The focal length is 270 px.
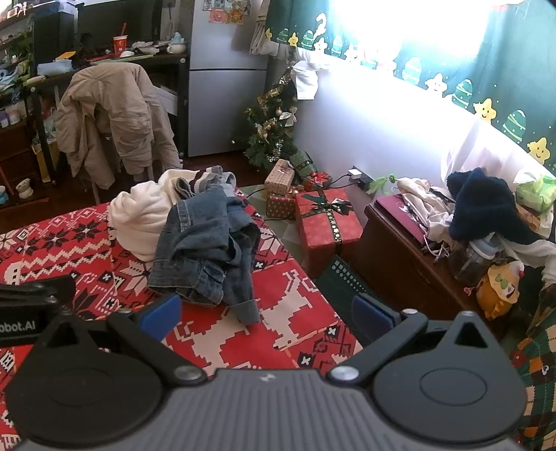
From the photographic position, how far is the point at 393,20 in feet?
2.065

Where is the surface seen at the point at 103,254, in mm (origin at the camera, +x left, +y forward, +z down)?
(332, 430, 55)

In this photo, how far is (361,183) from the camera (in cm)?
115.5

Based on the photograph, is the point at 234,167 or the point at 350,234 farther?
the point at 234,167

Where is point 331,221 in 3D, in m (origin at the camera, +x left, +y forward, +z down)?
(-0.211, 1.046, -0.015)

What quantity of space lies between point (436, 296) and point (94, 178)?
146.8cm

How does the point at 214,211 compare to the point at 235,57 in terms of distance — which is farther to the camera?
the point at 235,57

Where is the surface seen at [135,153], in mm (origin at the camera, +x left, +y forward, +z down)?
(626, 1029, -320)

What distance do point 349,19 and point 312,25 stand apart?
0.219 metres

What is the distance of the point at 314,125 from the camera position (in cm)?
136.5

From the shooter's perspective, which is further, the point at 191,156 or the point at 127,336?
the point at 191,156

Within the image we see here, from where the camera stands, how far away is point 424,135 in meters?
0.791

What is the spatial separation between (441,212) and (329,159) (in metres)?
0.788

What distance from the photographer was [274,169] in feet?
4.483

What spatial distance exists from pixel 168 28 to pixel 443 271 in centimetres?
213.4

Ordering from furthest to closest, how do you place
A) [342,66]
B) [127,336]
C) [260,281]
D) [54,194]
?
[54,194] → [342,66] → [260,281] → [127,336]

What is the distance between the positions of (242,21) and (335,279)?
4.838 feet

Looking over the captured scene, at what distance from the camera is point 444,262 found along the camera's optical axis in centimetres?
57.9

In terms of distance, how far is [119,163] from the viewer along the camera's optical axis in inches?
50.41

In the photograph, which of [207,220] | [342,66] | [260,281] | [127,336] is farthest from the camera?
[342,66]

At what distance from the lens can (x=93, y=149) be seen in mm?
983

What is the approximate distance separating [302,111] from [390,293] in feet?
3.645

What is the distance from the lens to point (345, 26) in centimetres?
80.4
